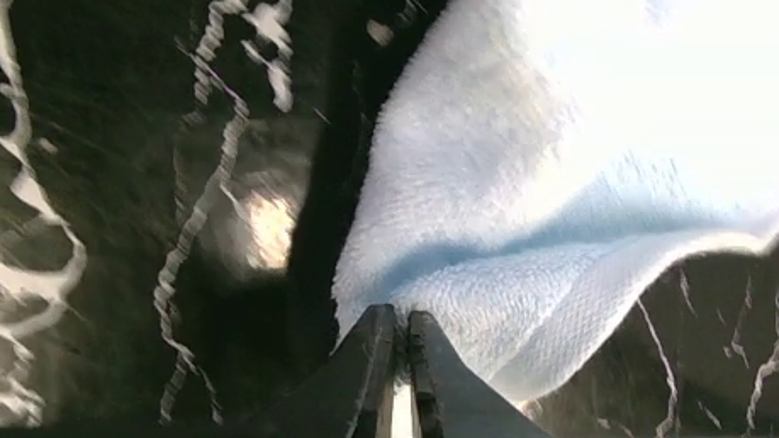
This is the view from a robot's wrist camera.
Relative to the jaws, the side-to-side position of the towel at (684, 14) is 8 centimeters right.
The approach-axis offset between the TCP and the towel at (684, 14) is 10 centimeters.
